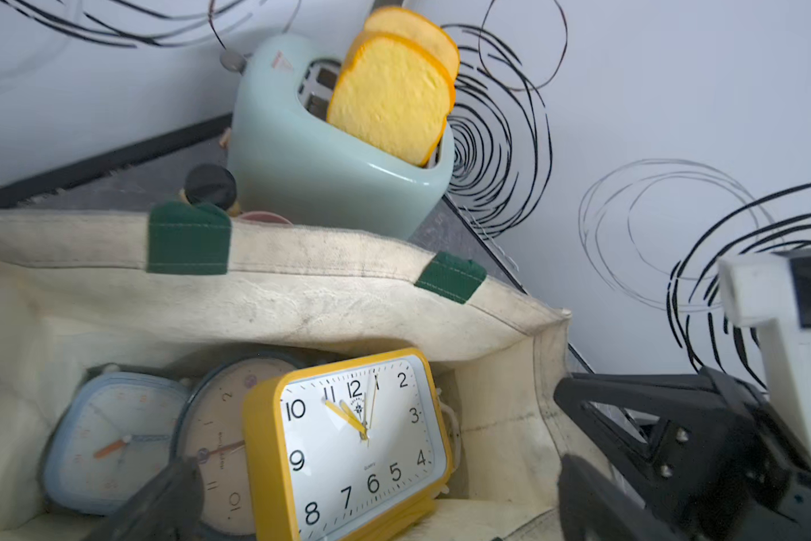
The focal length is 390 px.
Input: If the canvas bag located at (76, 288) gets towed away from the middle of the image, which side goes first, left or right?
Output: Left.
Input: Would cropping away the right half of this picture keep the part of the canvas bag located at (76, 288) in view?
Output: Yes.
